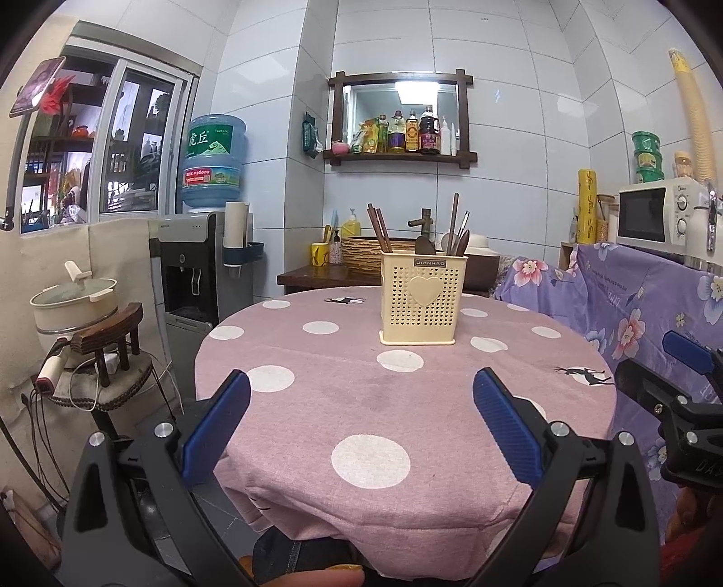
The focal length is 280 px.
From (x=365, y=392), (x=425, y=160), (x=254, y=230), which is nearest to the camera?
(x=365, y=392)

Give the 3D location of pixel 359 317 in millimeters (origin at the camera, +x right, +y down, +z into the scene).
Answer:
(-4, 54, 605)

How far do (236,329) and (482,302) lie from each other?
0.64 m

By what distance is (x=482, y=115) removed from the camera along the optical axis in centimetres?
111.3

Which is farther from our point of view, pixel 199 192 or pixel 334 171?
pixel 334 171

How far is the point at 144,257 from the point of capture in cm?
86.8

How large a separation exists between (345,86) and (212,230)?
108.2 centimetres

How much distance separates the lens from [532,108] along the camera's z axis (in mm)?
1019

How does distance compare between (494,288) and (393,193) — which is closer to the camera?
(494,288)

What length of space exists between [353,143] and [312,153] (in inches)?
9.44

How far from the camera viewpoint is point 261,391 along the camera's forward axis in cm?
31.1

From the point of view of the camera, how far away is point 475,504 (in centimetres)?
15.5

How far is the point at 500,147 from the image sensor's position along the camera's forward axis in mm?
1133

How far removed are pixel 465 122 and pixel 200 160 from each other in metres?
1.22

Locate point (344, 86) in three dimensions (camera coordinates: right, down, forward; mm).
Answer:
(-96, -1137, 1222)

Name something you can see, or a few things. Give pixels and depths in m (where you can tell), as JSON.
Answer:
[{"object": "microwave", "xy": [655, 217]}, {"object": "water dispenser", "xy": [199, 271]}, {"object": "pot", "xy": [77, 303]}, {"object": "round table", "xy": [316, 407], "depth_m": 0.289}, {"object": "sink counter", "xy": [326, 271]}, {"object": "cream perforated utensil holder", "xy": [424, 298], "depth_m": 0.443}]

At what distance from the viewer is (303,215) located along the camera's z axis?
122.8 cm

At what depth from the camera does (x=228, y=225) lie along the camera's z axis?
885 mm
